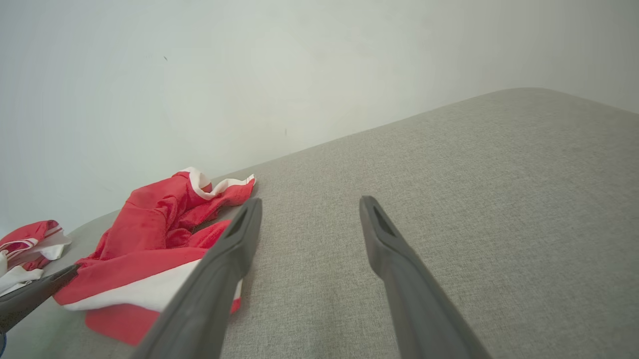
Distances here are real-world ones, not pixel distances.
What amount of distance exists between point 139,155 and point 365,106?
625 mm

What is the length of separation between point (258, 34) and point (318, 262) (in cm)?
51.5

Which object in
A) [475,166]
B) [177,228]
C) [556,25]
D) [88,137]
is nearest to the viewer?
[475,166]

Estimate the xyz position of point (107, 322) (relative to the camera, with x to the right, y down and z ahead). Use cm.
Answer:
(-20.5, 11.8, 22.2)

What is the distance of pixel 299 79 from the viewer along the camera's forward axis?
550 mm

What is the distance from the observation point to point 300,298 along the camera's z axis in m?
0.20

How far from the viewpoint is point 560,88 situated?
0.54m

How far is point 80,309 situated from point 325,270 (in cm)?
25.1

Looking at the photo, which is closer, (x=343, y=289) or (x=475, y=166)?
(x=343, y=289)

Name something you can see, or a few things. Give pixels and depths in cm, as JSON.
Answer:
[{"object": "garment", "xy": [145, 235], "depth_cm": 27.1}]

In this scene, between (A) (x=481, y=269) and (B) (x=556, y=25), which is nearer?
(A) (x=481, y=269)

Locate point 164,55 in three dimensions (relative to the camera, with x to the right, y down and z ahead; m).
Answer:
(-0.352, -0.324, 0.529)

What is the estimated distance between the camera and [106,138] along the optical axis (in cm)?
63.7

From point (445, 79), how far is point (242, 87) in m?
0.46

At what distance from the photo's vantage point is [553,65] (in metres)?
0.52

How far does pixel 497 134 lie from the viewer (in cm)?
28.7

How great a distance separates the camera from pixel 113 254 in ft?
0.85

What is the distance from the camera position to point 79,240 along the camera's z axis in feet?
1.50
